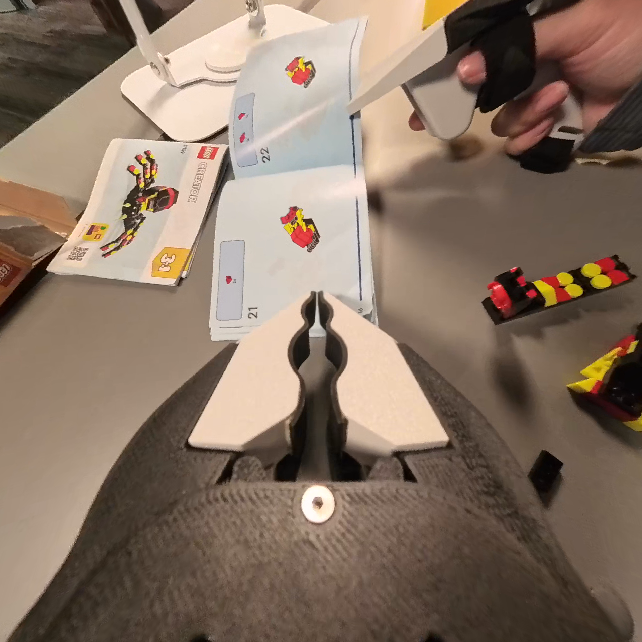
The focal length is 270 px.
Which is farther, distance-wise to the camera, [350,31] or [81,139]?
[81,139]

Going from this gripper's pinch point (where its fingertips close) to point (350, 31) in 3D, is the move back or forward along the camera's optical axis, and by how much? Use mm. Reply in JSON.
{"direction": "forward", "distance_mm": 38}

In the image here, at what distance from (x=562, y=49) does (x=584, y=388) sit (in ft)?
0.59

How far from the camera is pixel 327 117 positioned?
191 millimetres

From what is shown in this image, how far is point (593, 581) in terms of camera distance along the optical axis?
110 mm

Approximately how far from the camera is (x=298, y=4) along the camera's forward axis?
340 mm

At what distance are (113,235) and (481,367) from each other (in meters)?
0.27

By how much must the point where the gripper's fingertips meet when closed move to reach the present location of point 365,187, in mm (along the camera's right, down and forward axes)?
(31, -80, 38)

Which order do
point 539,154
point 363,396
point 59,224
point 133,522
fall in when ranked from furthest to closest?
1. point 59,224
2. point 539,154
3. point 363,396
4. point 133,522

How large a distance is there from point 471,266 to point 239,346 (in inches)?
6.06

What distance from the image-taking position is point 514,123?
0.18 metres

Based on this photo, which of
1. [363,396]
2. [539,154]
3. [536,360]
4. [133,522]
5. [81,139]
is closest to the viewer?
[133,522]

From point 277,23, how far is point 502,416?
45.9 centimetres

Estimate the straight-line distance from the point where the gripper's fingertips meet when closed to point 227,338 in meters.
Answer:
0.07

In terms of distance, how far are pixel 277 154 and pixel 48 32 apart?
11.625ft

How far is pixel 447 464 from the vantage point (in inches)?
2.39

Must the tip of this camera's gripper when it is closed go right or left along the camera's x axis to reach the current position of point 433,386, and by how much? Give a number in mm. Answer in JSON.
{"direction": "right", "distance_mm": 33}

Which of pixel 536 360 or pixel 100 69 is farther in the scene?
pixel 100 69

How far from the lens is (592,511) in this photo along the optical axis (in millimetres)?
119

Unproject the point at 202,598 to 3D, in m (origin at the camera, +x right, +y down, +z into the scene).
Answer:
(-0.018, 0.041, 0.040)

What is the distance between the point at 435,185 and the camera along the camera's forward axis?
20.2 centimetres

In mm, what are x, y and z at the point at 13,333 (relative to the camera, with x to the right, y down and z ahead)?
(-209, 8, 183)

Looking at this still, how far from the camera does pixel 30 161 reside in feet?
0.86

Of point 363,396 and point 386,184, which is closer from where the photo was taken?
point 363,396

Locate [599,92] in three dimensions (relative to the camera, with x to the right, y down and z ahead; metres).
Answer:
(0.166, -0.136, 0.160)

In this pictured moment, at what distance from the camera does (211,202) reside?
21.4cm

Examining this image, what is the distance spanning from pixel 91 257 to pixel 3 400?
0.344ft
